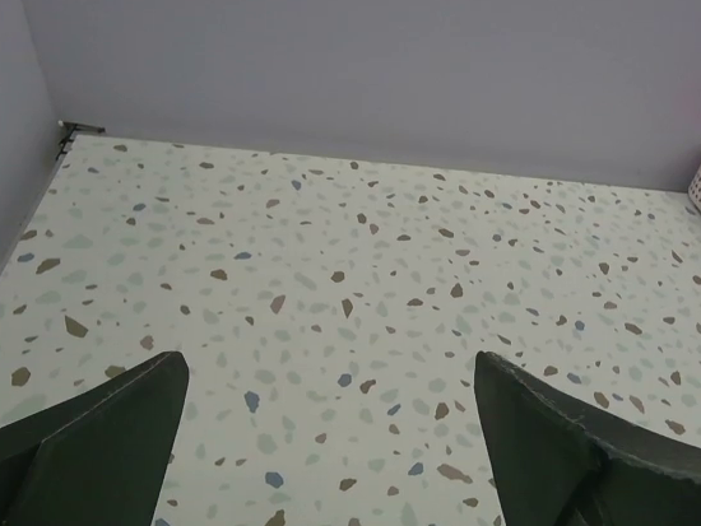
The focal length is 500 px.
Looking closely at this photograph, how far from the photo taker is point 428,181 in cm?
73.2

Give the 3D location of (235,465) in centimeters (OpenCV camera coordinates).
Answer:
(-9.4, 16.4, 39.7)

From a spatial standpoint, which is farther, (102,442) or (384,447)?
(384,447)

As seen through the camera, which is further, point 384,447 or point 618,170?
point 618,170

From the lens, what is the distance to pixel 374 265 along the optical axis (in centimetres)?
58.9

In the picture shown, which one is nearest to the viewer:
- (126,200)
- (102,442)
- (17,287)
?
(102,442)

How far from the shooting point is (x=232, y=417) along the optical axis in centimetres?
42.6

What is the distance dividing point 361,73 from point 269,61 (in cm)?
12.4

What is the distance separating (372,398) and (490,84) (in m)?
0.490

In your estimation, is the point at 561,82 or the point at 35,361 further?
the point at 561,82

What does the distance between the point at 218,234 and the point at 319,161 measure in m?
0.212

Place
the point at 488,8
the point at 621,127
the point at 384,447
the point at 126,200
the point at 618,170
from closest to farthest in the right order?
the point at 384,447 < the point at 126,200 < the point at 488,8 < the point at 621,127 < the point at 618,170

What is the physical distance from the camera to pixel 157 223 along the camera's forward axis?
1.903ft

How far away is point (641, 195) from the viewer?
808mm

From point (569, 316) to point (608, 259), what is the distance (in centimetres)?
14.8

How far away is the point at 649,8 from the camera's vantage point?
65.7cm

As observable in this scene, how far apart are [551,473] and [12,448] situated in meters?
0.093

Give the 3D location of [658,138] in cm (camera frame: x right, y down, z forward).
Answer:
(50.0, -20.3, 80.1)

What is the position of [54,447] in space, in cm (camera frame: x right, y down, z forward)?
(-4.9, 3.1, 8.1)

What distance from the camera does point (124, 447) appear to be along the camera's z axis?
0.106m

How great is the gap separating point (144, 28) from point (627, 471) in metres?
0.708

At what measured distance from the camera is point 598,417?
0.304 ft

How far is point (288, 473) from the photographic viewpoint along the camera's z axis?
0.399 meters
